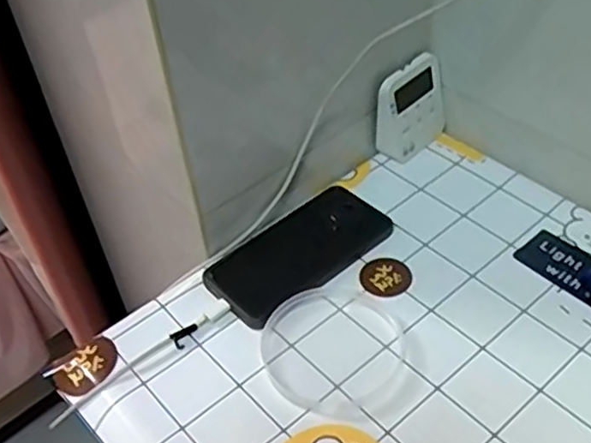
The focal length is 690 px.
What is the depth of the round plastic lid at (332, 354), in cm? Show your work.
Opposite edges: (260, 354), (405, 354)
Actual size across the line of sight ~ 10.4 cm
Apparent size = 405 - 260 = 145 px
Depth = focal length * actual size / apparent size = 690 * 10.4 / 145 = 49.5 cm
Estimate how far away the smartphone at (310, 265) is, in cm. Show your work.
Opposite edges: (229, 307), (372, 205)
Actual size across the line of sight ~ 14.2 cm
Apparent size = sqrt((372 - 229)**2 + (307 - 205)**2) = 176 px
Depth = focal length * actual size / apparent size = 690 * 14.2 / 176 = 55.7 cm
